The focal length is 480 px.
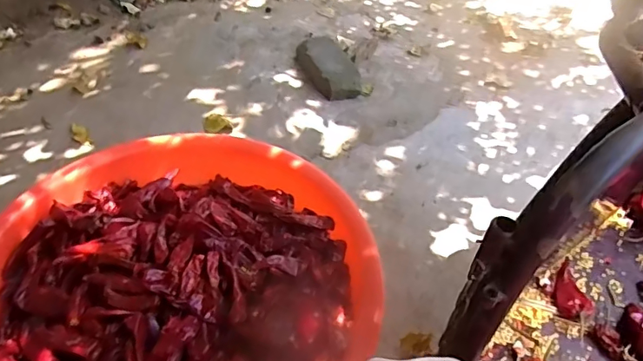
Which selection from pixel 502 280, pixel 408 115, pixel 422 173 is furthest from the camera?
pixel 408 115

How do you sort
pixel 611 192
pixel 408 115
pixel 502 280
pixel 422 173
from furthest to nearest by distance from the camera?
pixel 408 115 > pixel 422 173 > pixel 611 192 > pixel 502 280

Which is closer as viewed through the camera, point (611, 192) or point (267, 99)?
point (611, 192)

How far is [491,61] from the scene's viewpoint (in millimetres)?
1520

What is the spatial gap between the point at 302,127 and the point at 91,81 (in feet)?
1.853

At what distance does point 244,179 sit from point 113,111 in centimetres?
51.2

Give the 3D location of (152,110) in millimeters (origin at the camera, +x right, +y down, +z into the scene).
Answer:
(-419, -173, 1201)

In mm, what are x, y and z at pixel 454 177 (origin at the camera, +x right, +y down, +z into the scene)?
(315, -7, 1145)

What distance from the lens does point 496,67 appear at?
1.501 meters

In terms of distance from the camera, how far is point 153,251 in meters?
0.712

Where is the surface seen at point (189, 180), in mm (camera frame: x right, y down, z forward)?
(-240, -1, 884)

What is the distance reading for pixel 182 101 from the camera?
122.0cm

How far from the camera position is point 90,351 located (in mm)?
618

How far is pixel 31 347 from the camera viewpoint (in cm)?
62.9

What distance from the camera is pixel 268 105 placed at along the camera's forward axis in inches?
47.85

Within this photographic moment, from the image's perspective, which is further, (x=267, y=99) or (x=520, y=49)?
(x=520, y=49)

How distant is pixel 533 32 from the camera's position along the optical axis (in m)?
1.607

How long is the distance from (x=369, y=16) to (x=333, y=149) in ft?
2.252

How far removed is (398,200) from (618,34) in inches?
28.34

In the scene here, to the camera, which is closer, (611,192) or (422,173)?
(611,192)

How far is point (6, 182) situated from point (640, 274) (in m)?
1.124

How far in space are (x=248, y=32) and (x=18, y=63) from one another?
62.6 centimetres

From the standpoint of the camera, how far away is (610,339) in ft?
1.406
